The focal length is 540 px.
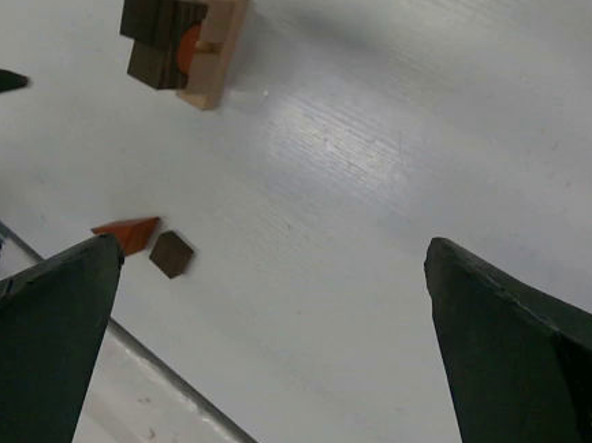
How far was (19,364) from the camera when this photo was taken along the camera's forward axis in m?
0.098

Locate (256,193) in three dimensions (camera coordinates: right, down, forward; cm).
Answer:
(-3.0, -2.2, 41.2)

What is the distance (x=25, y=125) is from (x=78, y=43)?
0.394 ft

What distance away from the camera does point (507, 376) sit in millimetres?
94

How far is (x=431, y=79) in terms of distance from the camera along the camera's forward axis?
0.326 metres

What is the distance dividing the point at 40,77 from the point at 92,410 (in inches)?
14.05

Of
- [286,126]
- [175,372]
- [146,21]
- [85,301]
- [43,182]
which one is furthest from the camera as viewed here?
[43,182]

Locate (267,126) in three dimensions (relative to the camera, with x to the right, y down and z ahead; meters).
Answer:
(-0.021, -0.070, 0.392)

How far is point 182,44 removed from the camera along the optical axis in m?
0.337

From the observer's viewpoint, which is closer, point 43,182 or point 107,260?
point 107,260

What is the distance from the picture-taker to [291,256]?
41.1cm

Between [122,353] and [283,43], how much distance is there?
1.126 feet

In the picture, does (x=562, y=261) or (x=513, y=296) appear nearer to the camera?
(x=513, y=296)

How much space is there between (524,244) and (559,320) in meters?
0.255

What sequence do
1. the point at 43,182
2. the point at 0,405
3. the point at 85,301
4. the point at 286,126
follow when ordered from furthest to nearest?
the point at 43,182 > the point at 286,126 > the point at 85,301 > the point at 0,405

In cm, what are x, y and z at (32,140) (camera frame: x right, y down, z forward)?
(-26.7, -8.2, 53.4)

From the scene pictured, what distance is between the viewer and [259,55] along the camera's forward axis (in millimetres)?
381

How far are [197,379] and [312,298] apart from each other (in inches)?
6.18

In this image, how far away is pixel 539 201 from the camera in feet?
1.032

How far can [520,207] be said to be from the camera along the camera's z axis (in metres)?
0.321

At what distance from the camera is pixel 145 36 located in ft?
1.031

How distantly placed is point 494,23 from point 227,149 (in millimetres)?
211

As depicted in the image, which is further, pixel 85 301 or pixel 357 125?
pixel 357 125
